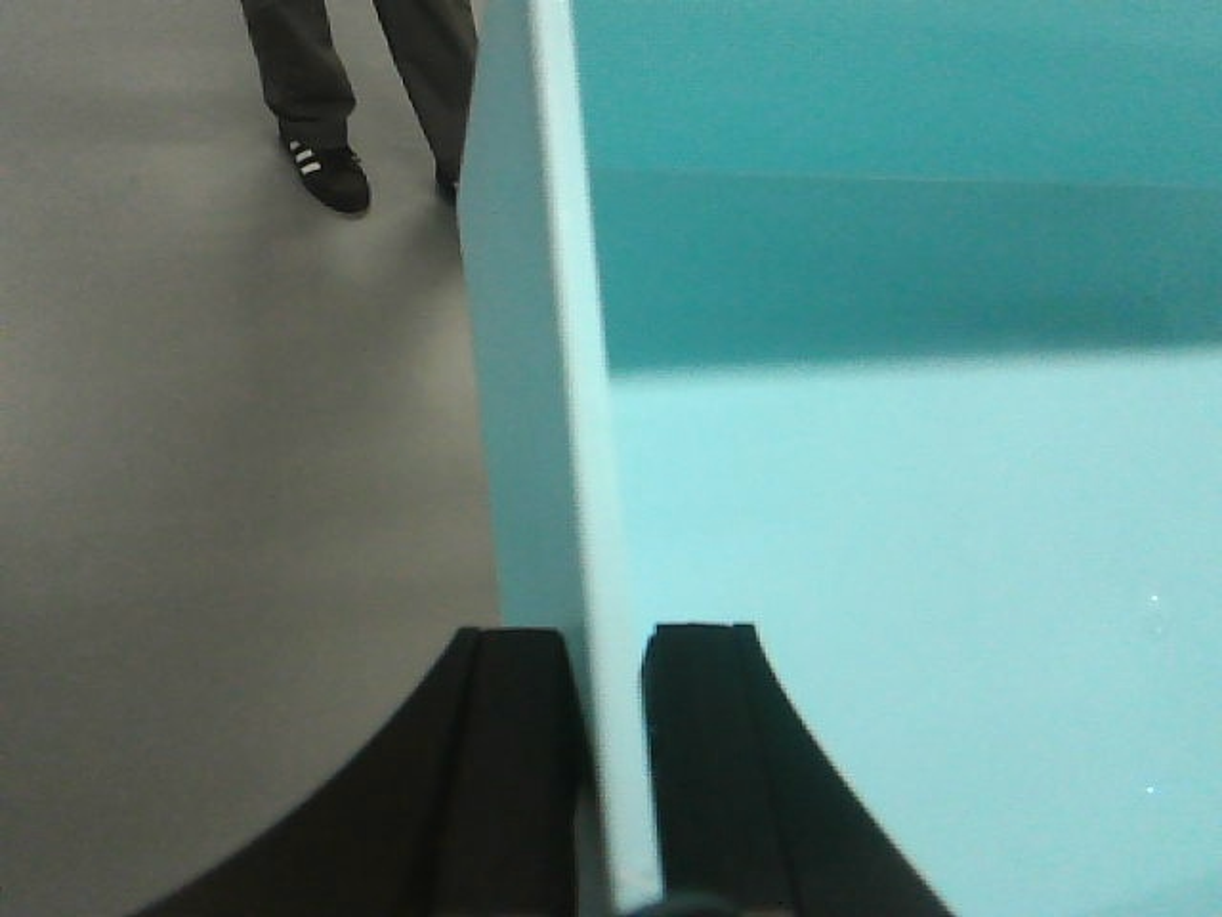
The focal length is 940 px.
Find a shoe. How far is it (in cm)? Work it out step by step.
Location: (333, 176)
Endpoints: (303, 184), (356, 157)
Apparent size = √((356 − 303)² + (184 − 157)²) = 59 px
Real size ≈ 10.2 cm
Depth = focal length × real size ÷ apparent size = 940 × 10.2 ÷ 59 = 162.5 cm
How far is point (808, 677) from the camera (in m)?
0.227
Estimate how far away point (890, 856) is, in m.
0.076
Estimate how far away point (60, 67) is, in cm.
164.3
